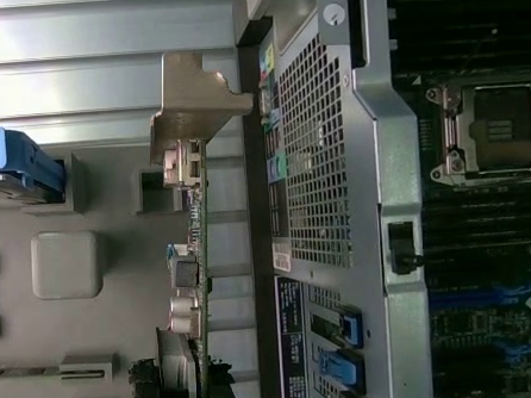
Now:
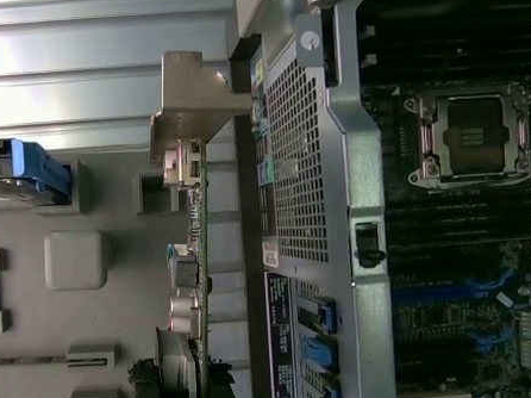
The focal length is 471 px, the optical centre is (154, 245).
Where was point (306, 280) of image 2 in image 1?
[323, 286]
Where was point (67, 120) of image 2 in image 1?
[62, 112]
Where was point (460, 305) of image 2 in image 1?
[486, 312]
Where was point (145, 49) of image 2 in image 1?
[148, 35]
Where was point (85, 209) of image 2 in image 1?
[80, 208]
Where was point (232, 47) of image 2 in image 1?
[240, 31]
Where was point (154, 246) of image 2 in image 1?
[154, 247]
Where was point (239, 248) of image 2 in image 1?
[247, 250]
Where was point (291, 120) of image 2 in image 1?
[307, 109]
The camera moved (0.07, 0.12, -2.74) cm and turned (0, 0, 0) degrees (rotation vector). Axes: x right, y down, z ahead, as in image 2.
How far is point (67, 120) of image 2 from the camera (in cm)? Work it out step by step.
Match in image 1: (62, 112)
Lens distortion: small
With the camera's turn undone = (62, 112) rotated by (0, 0, 0) degrees = (62, 112)
Disparity in y = 112 − 120 = -8 px, too small to triangulate
Depth by eye ≈ 36.9 cm
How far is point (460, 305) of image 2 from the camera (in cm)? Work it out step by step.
Match in image 1: (486, 312)
Lens distortion: small
With the camera's turn undone = (486, 312) rotated by (0, 0, 0) degrees = (486, 312)
Disparity in x = 486 − 460 = 26 px
Pixels from centre = 486 − 154 = 332 px
Depth = (focal length × move right − pixels from centre × move ahead) ÷ disparity = (471 × 0.07 − 332 × (-2.74)) ÷ 26 = (32.97 − (-909.68)) ÷ 26 = 942.65 ÷ 26 = 36.3 cm
